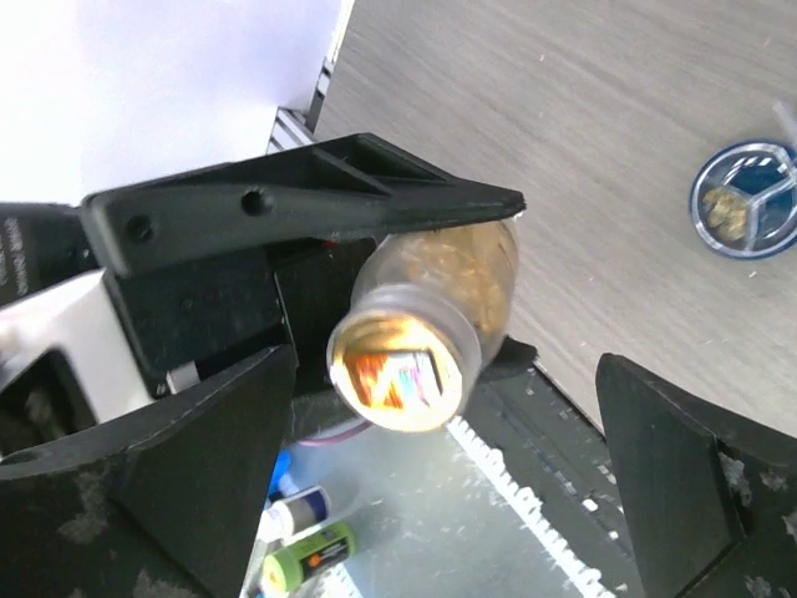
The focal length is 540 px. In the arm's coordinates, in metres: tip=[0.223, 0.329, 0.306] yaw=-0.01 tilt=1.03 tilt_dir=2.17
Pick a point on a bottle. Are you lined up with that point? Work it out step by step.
Bottle: at (416, 339)
Spot straight below the gripper: (440, 361)
Error right in the image ≈ 0.006 m, ignoring height (the point only appears left of the landing spot because of the viewpoint)
Error up in the image ≈ 0.009 m
Image right, in the arm's axes = (cos(yaw), sin(yaw)) = (cos(-0.01), sin(-0.01)) = (1.000, -0.010)
Image up, in the arm's axes = (-sin(yaw), cos(yaw)) = (0.010, 1.000)
Move = error right × image right + error up × image up = 0.006 × (1.000, -0.010) + 0.009 × (0.010, 1.000) = (0.006, 0.009) m
New position = tip + move = (0.223, 0.329) + (0.006, 0.009) = (0.229, 0.338) m
Distance to move = √(0.006² + 0.009²) = 0.011 m
Lined up (within 0.02 m)? 0.011 < 0.02, so yes
